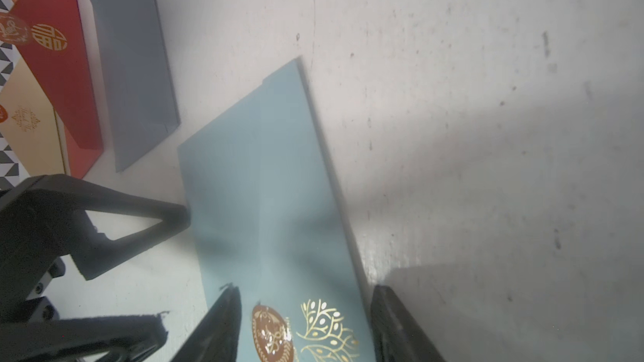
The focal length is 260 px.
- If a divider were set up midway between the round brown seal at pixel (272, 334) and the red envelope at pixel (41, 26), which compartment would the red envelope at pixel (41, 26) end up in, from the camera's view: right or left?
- left
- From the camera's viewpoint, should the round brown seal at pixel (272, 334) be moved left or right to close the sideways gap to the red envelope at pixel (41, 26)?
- left
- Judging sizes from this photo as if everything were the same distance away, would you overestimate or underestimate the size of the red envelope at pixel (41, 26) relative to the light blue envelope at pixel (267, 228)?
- underestimate
